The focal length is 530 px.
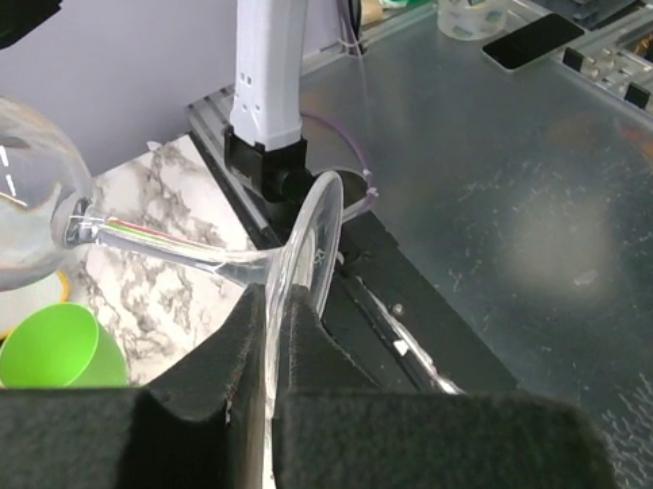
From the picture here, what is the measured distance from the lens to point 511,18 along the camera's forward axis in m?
0.854

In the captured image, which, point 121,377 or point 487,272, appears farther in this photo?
point 487,272

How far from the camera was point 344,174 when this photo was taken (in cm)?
70.9

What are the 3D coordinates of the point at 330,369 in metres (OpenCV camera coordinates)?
(0.001, 0.021, 0.088)

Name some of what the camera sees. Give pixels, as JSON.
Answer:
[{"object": "stem", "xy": [177, 250]}]

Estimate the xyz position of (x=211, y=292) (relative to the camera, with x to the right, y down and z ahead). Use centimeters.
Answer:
(-13.6, 5.6, 62.2)

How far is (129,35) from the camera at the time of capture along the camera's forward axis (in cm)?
72.4

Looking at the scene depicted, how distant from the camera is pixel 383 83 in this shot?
0.816 meters

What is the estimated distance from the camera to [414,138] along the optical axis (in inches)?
28.84

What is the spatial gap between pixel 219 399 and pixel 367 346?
0.494m

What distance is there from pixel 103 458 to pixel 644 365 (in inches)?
22.68

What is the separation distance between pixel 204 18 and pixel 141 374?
0.515 metres

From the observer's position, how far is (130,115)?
80.5 centimetres

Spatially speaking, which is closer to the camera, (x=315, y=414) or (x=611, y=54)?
(x=315, y=414)

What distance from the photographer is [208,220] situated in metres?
0.694

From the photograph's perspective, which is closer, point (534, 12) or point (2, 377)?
point (2, 377)

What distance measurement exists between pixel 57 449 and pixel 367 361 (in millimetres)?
529

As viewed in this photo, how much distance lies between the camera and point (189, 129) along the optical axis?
877 millimetres
